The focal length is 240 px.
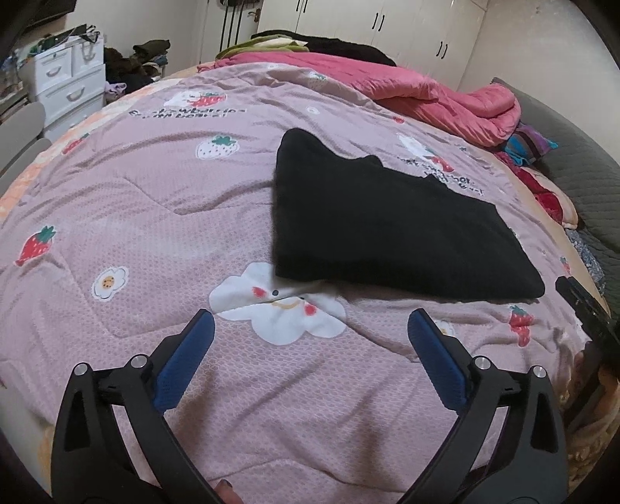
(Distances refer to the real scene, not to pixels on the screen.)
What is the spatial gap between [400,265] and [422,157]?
410mm

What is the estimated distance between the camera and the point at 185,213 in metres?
0.210

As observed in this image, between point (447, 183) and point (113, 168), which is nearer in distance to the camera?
point (113, 168)

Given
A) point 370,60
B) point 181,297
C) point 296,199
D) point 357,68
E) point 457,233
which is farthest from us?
point 370,60

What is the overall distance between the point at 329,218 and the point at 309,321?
96 mm

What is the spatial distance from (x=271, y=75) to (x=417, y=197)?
530mm

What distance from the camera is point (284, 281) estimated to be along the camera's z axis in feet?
0.592

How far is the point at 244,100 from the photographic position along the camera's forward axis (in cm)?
45.4

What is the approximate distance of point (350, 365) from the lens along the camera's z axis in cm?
15.1

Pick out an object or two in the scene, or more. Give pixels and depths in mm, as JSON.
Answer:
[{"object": "pink strawberry-print quilt", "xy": [155, 202], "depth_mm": 211}, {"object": "rough rectangle", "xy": [388, 229], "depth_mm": 231}]

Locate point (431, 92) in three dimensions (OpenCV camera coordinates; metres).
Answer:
(0.564, -0.717, 0.828)

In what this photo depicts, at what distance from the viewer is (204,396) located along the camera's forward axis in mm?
113

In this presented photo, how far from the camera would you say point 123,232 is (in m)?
0.176

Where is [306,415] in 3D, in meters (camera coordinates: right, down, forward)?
(-0.002, 0.105, 0.122)

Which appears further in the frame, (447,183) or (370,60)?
(370,60)

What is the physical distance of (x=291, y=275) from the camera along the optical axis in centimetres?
17.5

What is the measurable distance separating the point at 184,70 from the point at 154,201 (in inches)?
41.97

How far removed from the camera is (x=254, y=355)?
14.0cm
